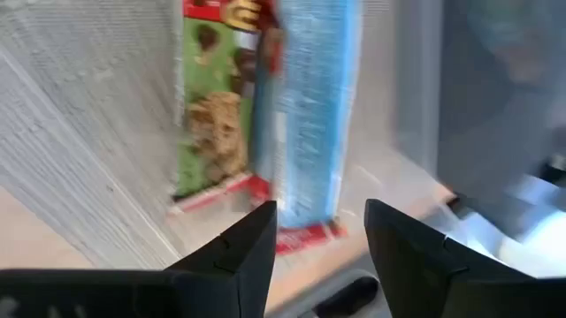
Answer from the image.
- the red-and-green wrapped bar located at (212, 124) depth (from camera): 0.11 meters.
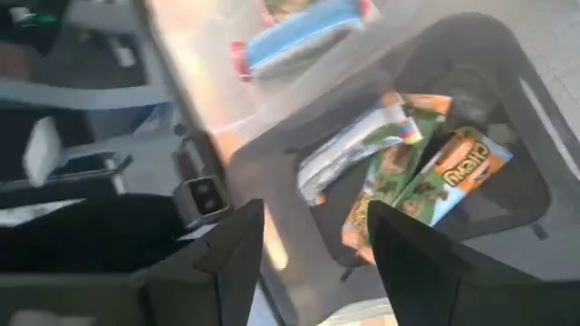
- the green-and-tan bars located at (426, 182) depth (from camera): 0.19 meters.
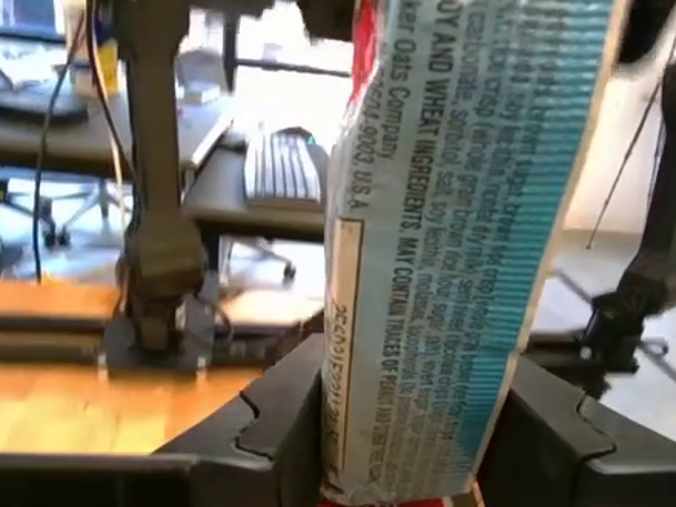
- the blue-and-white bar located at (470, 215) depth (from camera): 0.06 meters.
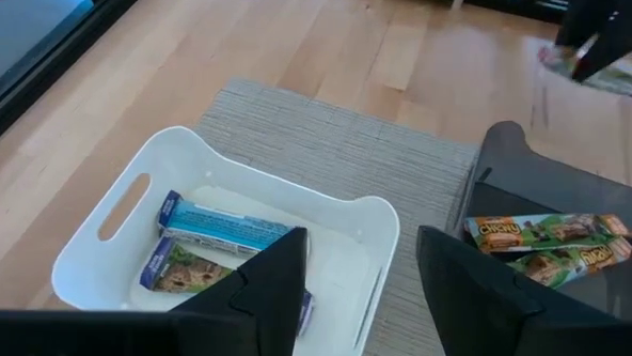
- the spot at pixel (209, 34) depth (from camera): 0.44 meters.
